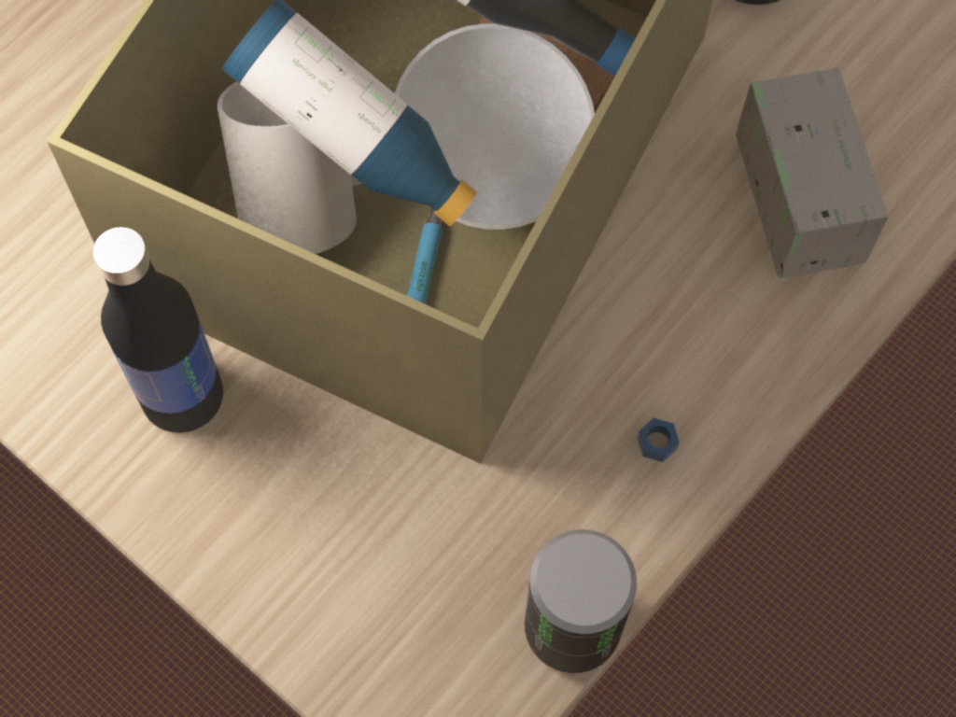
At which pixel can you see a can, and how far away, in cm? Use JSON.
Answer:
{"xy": [579, 600], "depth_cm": 101.1}

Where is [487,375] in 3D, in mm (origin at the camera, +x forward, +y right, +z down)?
(1042, 6, 11)

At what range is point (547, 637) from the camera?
1.047 m

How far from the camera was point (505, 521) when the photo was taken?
115.8 centimetres

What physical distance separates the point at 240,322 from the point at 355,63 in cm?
19.8

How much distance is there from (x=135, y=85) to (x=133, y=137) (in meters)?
0.045

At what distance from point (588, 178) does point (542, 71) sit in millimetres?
163

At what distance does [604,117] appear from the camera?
1.036 metres

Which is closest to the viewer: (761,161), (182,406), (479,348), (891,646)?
(479,348)

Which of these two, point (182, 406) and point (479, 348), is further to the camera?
point (182, 406)

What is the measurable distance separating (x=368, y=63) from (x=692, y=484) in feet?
1.377

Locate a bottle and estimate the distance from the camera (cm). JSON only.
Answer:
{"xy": [345, 112], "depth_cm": 107.6}

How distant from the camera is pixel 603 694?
6.442ft

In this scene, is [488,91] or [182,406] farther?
[488,91]

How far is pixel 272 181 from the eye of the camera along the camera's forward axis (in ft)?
3.768

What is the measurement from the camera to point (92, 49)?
130.7 centimetres

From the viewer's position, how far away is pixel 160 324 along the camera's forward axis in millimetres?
1039

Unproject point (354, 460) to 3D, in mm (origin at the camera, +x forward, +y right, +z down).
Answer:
(1175, -88, 72)

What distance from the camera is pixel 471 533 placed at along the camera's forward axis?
115.4cm
